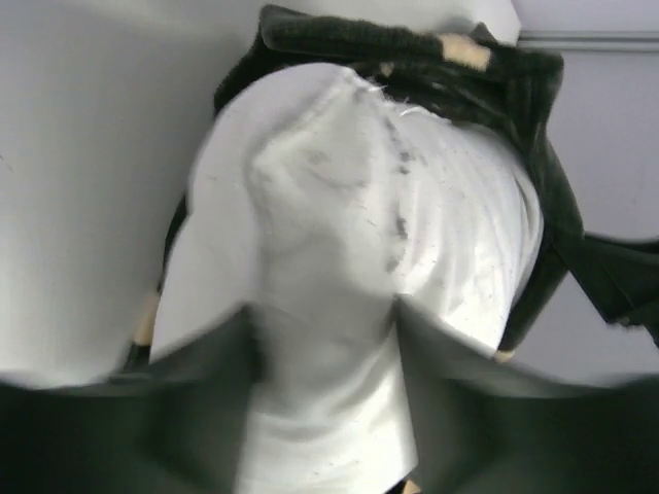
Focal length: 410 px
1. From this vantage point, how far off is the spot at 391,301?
13.2cm.
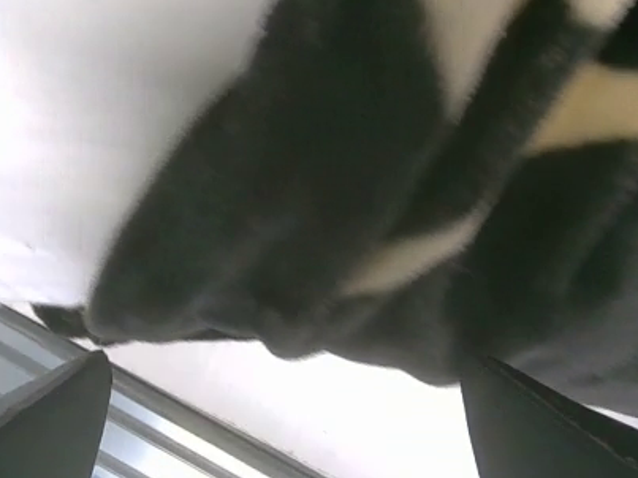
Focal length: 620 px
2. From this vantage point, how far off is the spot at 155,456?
34.8cm.
